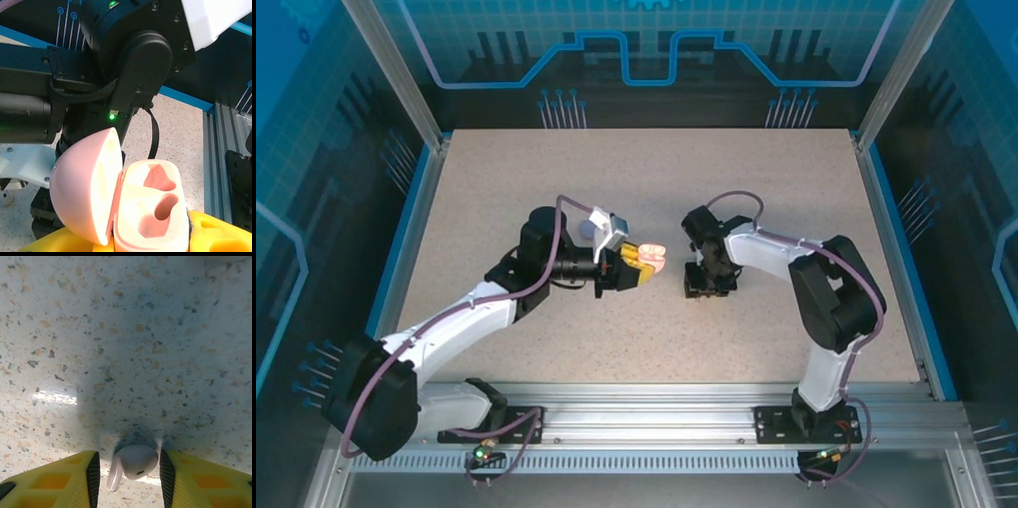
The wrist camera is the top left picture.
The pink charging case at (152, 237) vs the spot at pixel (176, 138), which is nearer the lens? The pink charging case at (152, 237)
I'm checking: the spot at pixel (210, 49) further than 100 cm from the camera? No
